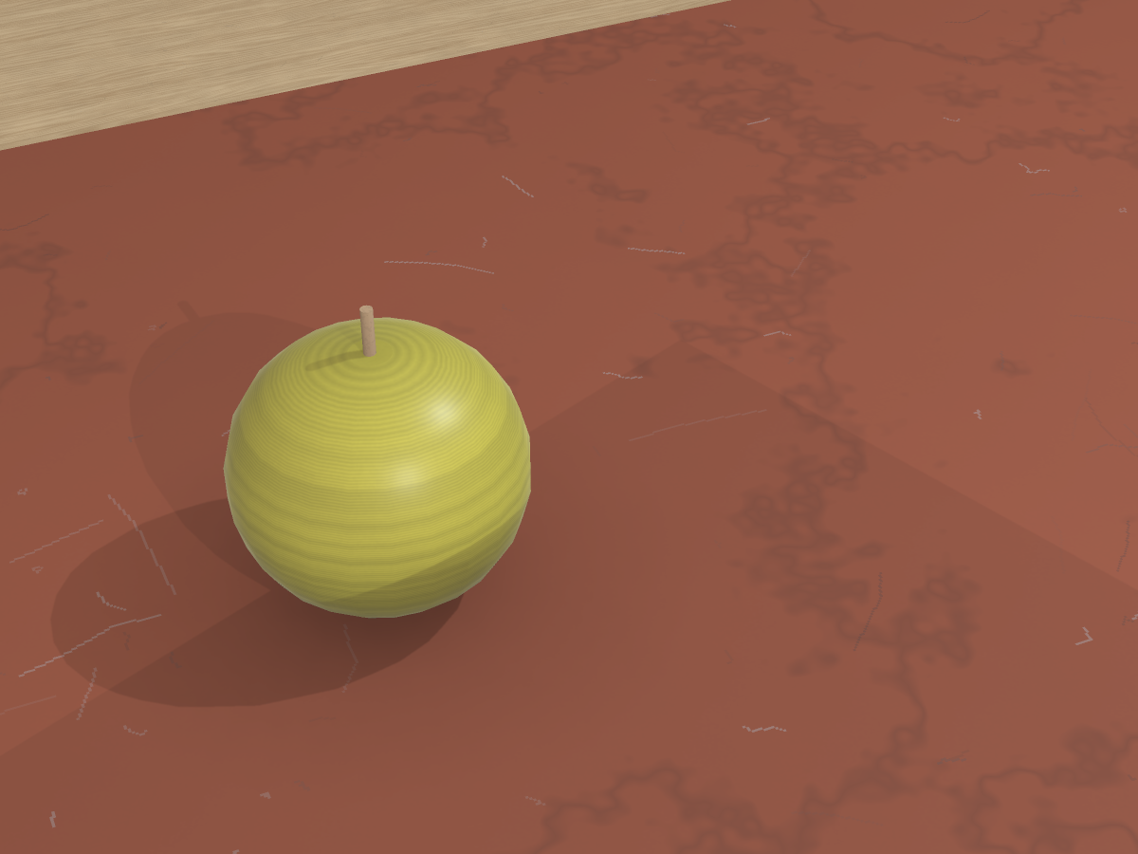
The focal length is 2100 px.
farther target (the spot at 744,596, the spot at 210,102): spot at 210,102
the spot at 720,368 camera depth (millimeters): 492
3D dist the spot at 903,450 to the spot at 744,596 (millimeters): 61
